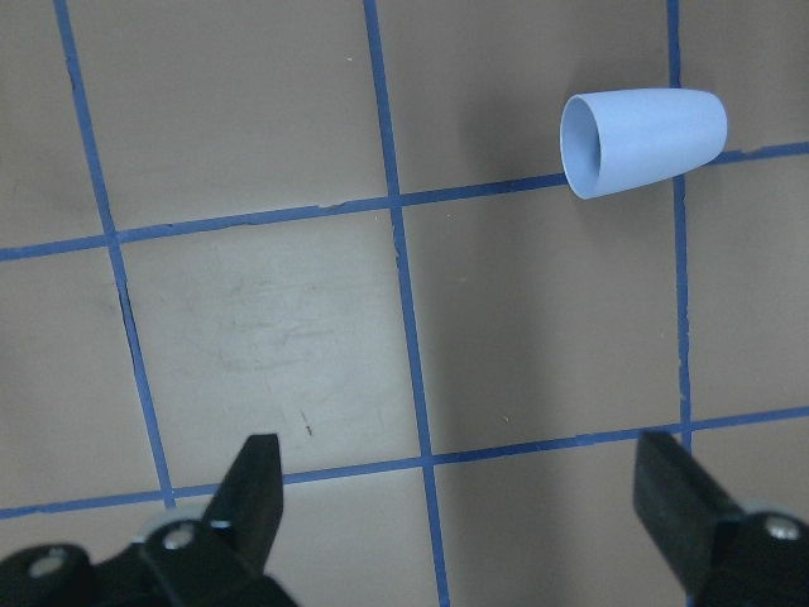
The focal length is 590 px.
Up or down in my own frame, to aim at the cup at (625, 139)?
up
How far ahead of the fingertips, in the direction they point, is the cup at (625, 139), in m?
0.284 meters
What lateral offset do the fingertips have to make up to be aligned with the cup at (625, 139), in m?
right by 0.129 meters
